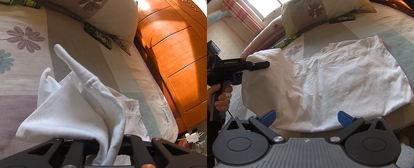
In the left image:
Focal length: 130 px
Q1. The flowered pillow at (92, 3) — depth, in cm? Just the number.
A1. 48.8

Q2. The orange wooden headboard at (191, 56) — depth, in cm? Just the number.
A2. 76.4

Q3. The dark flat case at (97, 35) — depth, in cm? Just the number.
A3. 57.5

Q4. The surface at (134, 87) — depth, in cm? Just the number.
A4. 56.8

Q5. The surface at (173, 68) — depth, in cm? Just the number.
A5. 82.2

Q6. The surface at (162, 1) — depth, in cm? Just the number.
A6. 94.0

